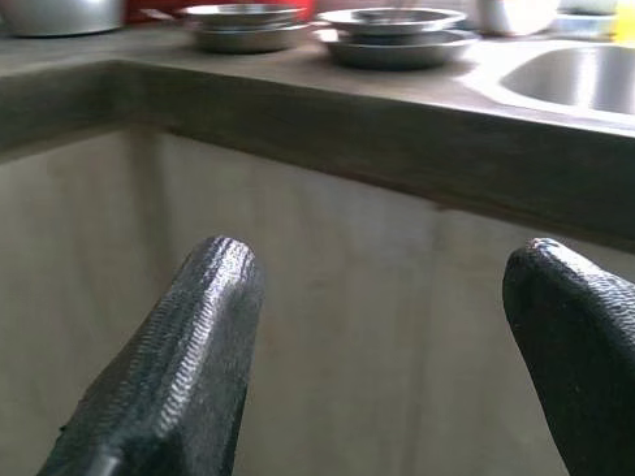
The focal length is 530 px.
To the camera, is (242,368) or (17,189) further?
(17,189)

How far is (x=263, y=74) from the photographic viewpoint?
533 millimetres

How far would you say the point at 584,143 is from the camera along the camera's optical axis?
35.7 centimetres

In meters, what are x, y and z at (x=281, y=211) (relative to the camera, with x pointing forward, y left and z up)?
(0.596, 0.040, 0.030)

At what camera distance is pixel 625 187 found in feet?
1.156

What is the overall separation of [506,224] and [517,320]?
0.357 meters

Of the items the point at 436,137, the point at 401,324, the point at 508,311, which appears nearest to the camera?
the point at 508,311

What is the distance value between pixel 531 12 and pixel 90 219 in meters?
0.672

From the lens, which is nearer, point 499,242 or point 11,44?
point 499,242

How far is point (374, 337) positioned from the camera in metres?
0.593

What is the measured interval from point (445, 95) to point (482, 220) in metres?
0.112

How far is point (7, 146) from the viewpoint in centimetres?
56.1

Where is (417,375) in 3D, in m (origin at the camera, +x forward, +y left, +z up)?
(0.578, -0.108, -0.149)

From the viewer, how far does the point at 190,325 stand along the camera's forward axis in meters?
0.070

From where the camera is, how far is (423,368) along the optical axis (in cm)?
56.8

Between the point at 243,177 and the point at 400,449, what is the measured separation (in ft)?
1.241

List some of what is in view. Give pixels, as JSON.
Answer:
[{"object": "plates", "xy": [393, 37]}]

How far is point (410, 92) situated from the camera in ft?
1.476
